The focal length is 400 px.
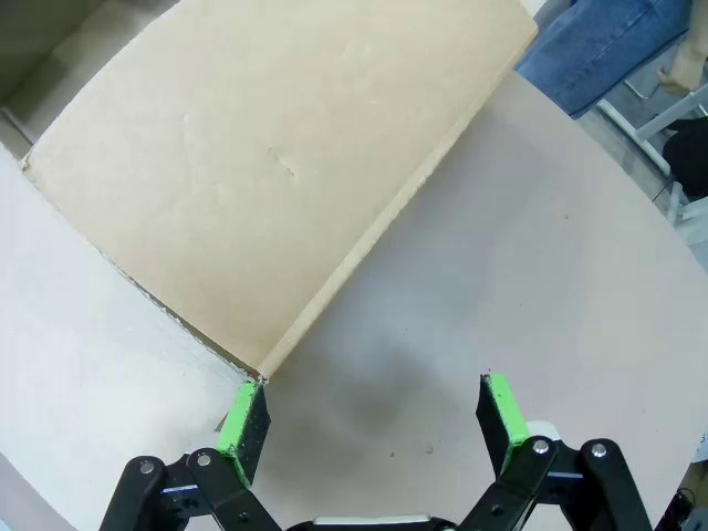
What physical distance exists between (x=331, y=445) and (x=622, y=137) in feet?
6.15

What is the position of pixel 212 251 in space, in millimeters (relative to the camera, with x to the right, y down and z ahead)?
(-49, -8, 131)

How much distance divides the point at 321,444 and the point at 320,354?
2.32 inches

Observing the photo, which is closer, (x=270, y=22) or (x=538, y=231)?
(x=270, y=22)

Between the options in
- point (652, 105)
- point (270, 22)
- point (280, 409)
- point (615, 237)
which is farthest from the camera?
point (652, 105)

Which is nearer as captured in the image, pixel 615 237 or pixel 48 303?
pixel 48 303

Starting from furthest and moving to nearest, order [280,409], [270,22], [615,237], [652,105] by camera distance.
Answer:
[652,105] → [615,237] → [280,409] → [270,22]

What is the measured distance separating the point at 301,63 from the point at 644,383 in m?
0.36

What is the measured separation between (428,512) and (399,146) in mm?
236

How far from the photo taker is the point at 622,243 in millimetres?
296

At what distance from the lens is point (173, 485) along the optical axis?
0.280 feet

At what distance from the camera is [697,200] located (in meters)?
1.38

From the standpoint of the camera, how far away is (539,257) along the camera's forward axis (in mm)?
281

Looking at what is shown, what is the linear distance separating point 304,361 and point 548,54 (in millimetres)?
764

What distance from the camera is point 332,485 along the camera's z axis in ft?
0.78

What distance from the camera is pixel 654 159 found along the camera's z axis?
1.46 metres

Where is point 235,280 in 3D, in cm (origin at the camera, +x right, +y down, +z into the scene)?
(-4.2, 0.2, 13.5)

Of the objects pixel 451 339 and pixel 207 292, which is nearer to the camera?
pixel 207 292

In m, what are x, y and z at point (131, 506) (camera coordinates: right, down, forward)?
(-0.052, 0.054, 0.072)

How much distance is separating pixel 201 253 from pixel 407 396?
0.572ft

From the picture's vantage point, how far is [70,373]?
0.14 meters

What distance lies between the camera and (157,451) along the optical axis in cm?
14.1

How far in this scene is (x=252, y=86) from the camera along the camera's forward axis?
5.14 inches
